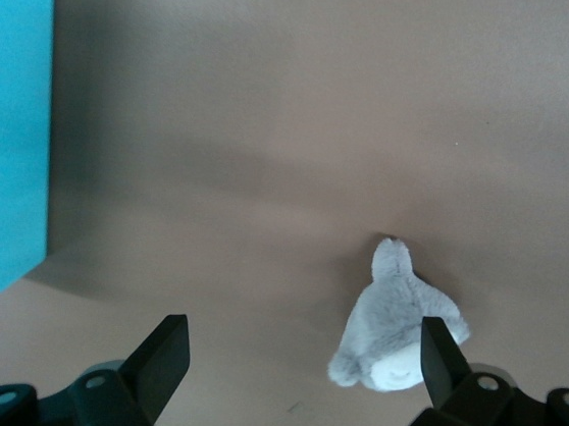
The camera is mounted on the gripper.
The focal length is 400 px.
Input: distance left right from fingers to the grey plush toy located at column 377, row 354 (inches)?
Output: Right 1.7 inches.
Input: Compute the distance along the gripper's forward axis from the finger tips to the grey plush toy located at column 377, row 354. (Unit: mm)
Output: 100 millimeters.
